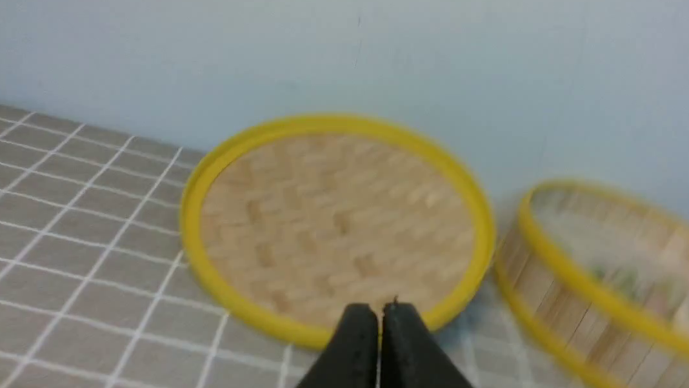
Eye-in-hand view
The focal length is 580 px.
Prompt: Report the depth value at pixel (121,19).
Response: 0.560 meters.

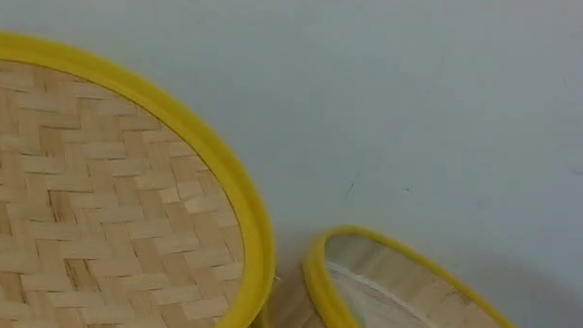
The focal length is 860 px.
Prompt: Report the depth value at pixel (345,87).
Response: 0.632 meters.

